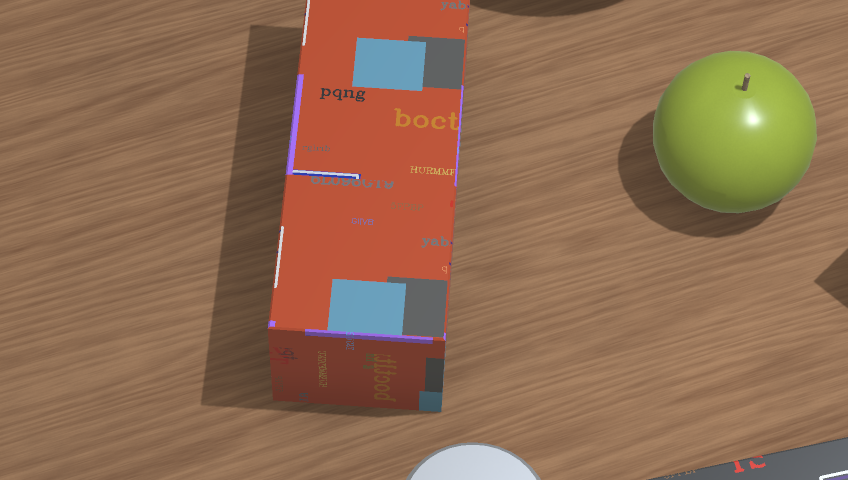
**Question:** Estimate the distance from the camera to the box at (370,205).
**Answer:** 101.4 cm

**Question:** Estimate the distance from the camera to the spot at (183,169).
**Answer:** 110.0 cm

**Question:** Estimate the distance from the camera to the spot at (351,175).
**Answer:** 102.2 cm

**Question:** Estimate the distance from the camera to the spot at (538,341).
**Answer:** 105.6 cm

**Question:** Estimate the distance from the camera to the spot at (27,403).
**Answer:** 103.4 cm

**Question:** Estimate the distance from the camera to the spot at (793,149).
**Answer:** 104.8 cm

